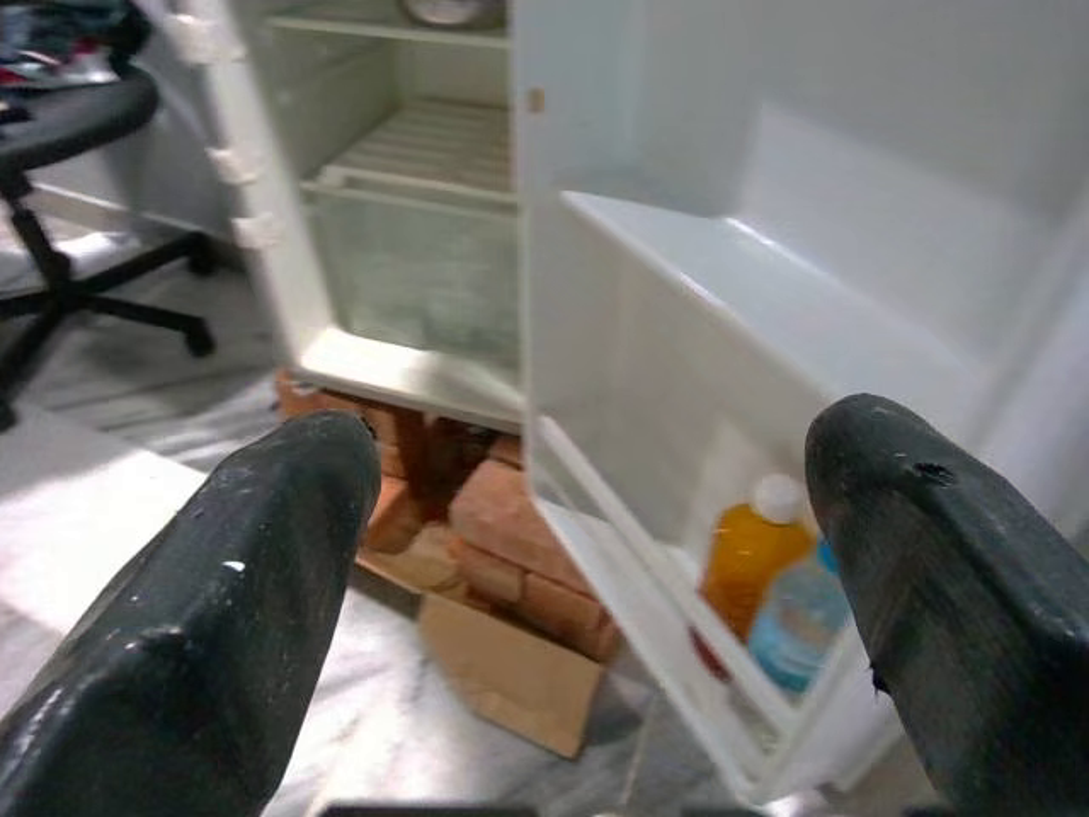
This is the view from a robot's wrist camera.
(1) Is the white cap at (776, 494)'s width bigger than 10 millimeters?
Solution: Yes.
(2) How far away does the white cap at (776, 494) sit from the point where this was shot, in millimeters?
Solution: 429 millimeters.
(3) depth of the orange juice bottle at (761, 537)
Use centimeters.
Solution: 44.4 centimeters.
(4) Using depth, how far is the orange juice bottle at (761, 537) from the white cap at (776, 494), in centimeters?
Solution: 3.3 centimeters.
